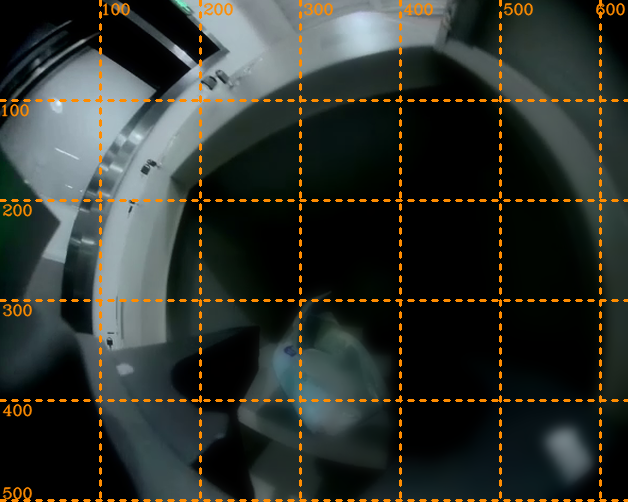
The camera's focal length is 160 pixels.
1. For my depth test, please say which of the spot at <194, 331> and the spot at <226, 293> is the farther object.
The spot at <226, 293> is farther.
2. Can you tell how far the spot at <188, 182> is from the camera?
That's 13.3 cm.
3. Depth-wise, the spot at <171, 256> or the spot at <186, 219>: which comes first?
The spot at <171, 256>, I think.
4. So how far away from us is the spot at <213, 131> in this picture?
I'd say 9.6 cm.
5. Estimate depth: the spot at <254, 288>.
Close to 24.2 cm.
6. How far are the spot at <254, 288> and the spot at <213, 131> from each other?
That's roughly 21.1 cm.
